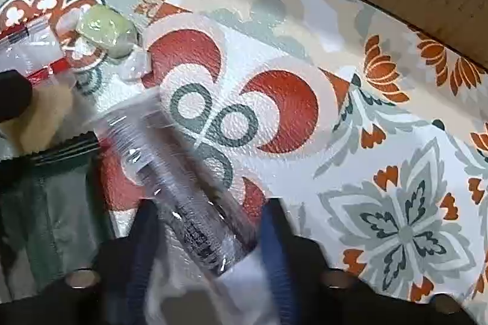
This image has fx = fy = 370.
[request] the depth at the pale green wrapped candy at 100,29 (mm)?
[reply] 151 mm.
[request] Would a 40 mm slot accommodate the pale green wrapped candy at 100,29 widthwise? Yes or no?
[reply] Yes
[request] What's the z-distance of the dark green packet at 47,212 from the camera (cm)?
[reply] Estimated at 12.3 cm.
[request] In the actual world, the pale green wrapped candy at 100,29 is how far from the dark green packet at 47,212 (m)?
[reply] It comes to 0.078 m.
